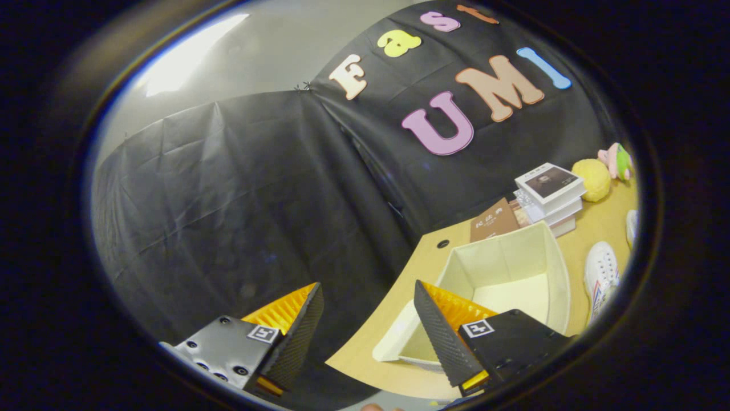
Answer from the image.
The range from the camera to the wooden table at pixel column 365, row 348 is 40.2 cm.
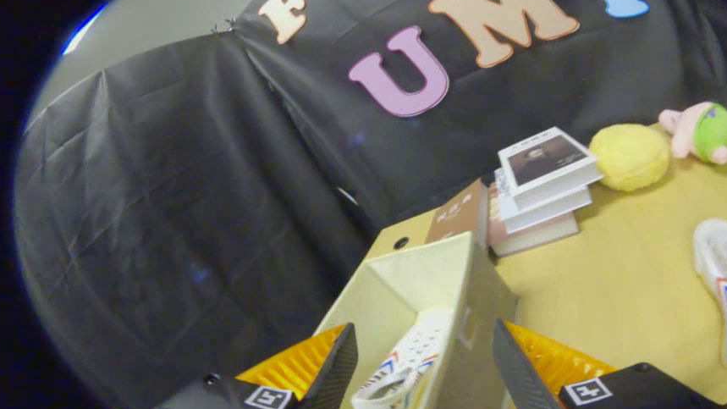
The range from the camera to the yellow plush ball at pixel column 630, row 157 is 31.4 cm.
